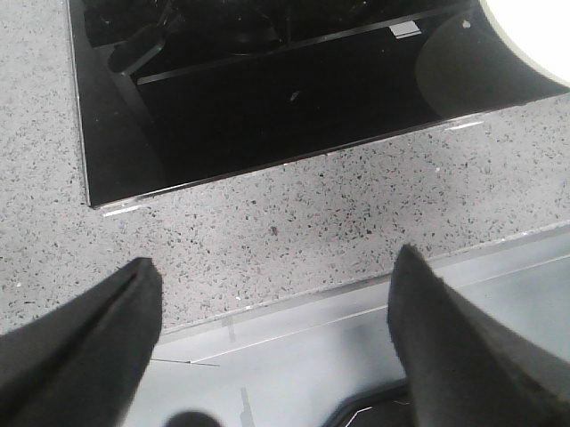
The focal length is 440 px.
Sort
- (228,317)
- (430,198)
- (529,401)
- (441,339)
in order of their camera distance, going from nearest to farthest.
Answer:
(529,401), (441,339), (228,317), (430,198)

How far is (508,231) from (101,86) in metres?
0.289

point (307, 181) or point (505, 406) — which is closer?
point (505, 406)

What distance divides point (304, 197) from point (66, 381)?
0.712 feet

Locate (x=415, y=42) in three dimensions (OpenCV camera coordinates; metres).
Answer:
(0.094, -0.110, 0.320)

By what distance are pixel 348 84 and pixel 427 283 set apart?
230 millimetres

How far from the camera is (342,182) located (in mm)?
283

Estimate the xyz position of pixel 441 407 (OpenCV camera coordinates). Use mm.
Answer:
(30, 41, 84)

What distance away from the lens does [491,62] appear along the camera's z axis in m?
0.311

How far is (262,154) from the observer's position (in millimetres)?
289

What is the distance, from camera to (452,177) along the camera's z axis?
282 millimetres

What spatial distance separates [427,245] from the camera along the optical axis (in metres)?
0.266

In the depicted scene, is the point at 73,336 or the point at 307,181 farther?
the point at 307,181

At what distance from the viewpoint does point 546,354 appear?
7.4 cm

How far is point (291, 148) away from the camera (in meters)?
0.290

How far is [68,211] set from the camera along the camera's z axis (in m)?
0.280

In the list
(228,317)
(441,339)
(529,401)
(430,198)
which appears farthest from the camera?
(430,198)

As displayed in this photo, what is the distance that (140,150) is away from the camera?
0.958ft

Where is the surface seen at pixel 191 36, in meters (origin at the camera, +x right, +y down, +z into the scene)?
(-0.070, -0.117, 0.328)

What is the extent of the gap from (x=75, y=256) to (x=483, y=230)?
249mm

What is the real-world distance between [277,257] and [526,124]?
0.622 ft

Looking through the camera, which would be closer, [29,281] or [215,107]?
[29,281]
